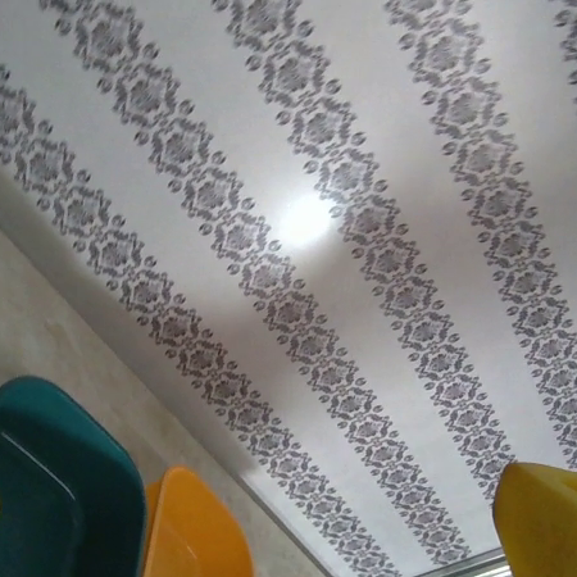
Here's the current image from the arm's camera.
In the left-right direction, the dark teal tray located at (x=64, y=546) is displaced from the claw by 14.3 centimetres left.
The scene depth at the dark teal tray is 40.0 centimetres.
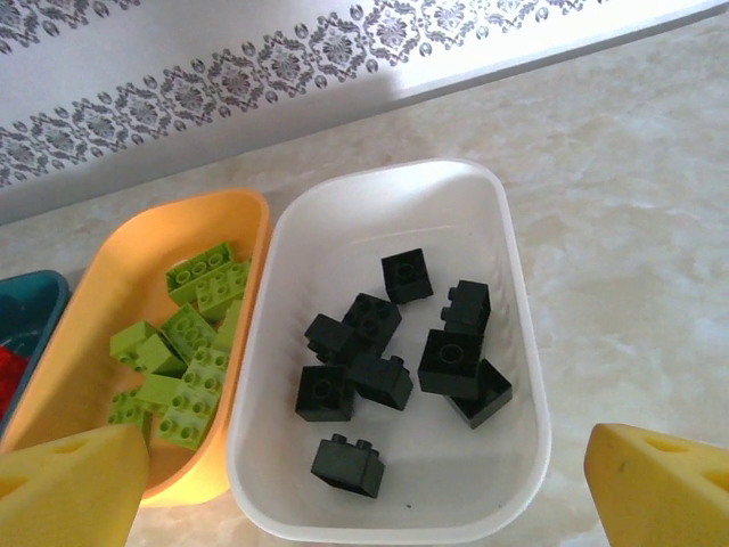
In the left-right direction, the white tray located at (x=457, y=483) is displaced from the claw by 5.2 centimetres right.
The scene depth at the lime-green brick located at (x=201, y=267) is 39.5 centimetres.
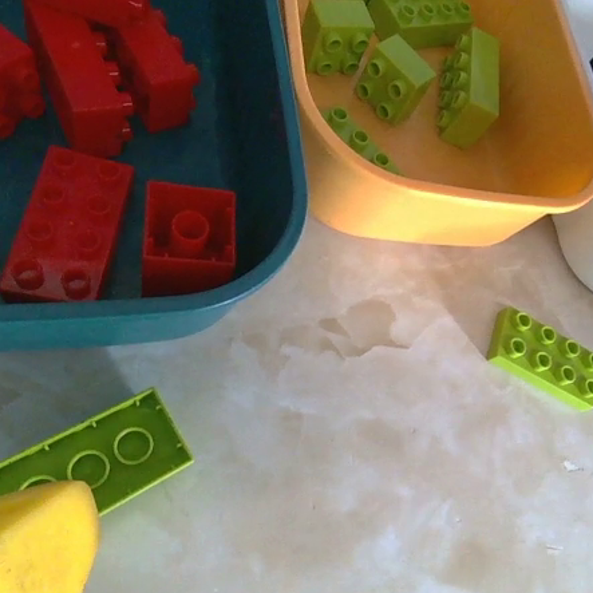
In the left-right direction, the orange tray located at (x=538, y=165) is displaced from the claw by 10.1 centimetres right.
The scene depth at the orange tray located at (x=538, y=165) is 29.7 centimetres.
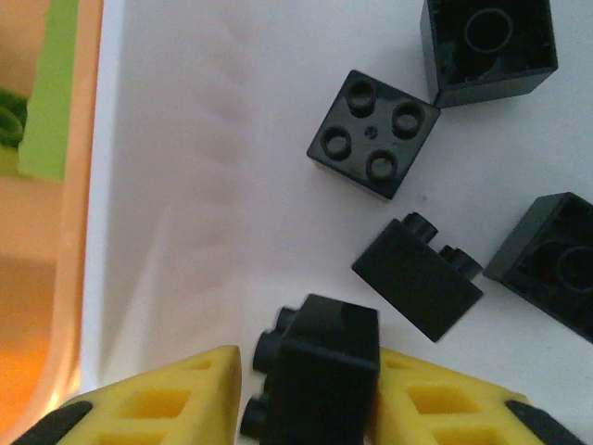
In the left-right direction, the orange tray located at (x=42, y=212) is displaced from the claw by 11.5 centimetres left.
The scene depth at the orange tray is 16.2 centimetres.
